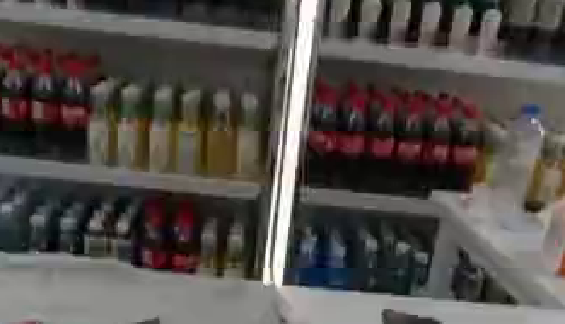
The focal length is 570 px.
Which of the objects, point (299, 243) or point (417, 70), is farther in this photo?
point (417, 70)

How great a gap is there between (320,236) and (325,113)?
0.353 metres

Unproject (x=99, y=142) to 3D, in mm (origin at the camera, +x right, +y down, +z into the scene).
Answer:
(-443, -46, 1359)

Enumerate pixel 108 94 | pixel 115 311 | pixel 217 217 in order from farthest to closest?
1. pixel 217 217
2. pixel 108 94
3. pixel 115 311

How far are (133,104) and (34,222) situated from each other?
0.390 metres

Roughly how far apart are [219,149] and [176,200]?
0.754 ft

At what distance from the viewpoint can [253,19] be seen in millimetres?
1390

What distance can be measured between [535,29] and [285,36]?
0.629m

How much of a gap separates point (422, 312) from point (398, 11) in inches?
35.82

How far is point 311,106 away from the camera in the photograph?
1.384 meters

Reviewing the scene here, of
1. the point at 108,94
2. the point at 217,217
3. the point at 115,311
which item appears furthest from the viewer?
the point at 217,217

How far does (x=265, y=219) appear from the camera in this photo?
130.6cm

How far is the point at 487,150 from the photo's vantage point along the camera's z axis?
1434 mm

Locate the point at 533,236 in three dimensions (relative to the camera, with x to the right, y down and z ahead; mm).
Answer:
(447, 133, 1014)

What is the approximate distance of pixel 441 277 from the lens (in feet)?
4.165

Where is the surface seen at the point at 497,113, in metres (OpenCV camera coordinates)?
(0.649, -0.144, 1.751)

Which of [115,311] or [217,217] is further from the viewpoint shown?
[217,217]

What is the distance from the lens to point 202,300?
0.592 m

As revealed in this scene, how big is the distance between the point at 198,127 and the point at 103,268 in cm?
77.2

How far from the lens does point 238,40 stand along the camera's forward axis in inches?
52.74

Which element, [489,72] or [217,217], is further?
[217,217]

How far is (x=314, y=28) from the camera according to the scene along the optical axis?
48.62 inches

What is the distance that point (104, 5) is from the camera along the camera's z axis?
135.4 centimetres
